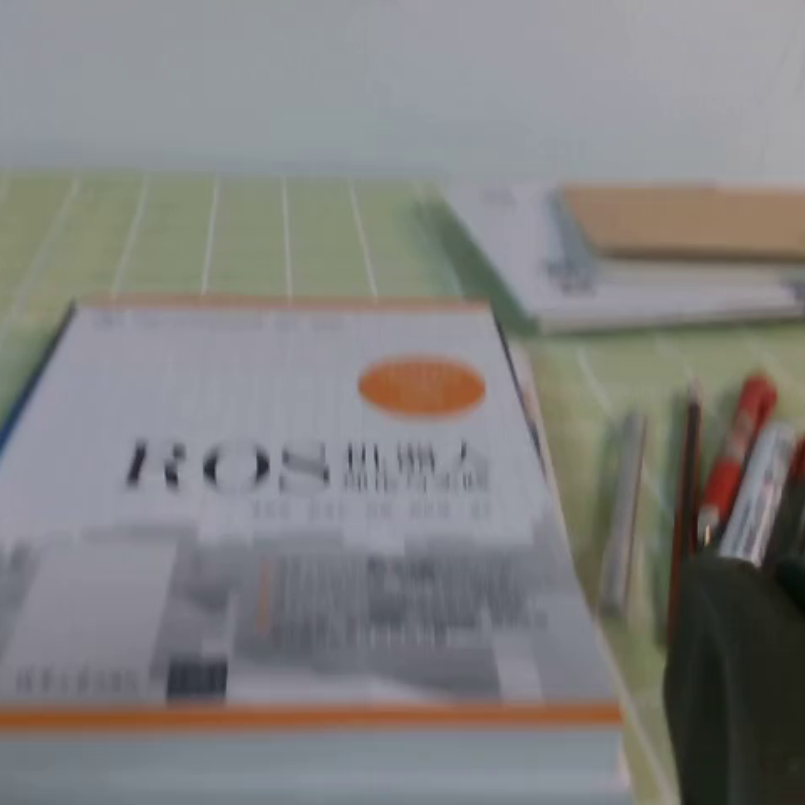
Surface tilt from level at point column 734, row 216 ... 2 degrees
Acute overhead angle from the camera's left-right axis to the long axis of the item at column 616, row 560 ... 75 degrees
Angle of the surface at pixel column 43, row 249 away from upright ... 90 degrees
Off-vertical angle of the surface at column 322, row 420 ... 89 degrees
